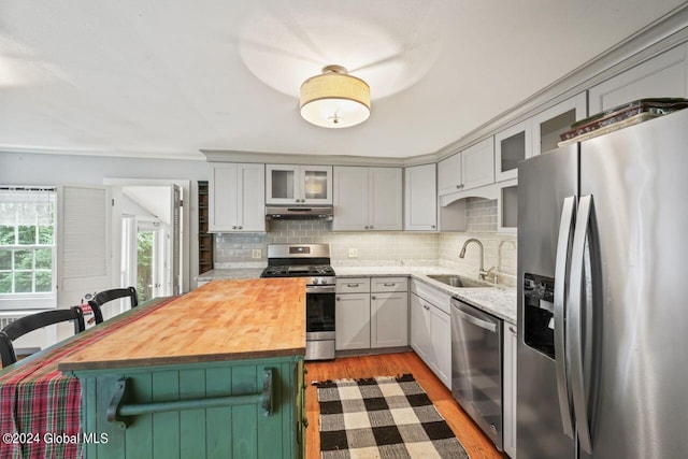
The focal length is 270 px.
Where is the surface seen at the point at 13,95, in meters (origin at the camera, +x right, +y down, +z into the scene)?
(-2.32, -0.94, 1.93)

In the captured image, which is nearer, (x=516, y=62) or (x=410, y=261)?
(x=516, y=62)

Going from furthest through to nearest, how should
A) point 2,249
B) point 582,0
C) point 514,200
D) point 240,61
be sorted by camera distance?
point 2,249 > point 514,200 > point 240,61 > point 582,0

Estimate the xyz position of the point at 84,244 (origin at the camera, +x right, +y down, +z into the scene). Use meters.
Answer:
(-2.96, 0.17, 3.13)

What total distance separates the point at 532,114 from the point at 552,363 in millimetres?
1637

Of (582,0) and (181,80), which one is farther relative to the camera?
(181,80)

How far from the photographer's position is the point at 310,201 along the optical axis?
11.2 feet

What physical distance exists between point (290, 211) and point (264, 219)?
0.33 m

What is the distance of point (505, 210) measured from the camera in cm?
226

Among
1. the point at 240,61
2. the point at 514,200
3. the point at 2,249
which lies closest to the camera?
the point at 240,61

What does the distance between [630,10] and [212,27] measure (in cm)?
180

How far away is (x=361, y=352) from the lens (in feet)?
10.5

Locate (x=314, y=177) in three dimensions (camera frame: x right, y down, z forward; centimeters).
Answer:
(-37, -65, 346)

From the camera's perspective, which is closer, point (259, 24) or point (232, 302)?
point (259, 24)

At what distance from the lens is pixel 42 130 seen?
263cm

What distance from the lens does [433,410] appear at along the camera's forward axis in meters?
2.21

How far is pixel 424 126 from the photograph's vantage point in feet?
8.07

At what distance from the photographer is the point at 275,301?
1.56 meters

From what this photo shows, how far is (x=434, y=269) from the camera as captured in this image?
359cm

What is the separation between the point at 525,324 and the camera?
55.3 inches

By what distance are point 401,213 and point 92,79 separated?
3083mm

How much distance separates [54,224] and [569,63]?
475 centimetres

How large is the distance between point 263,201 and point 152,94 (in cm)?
160
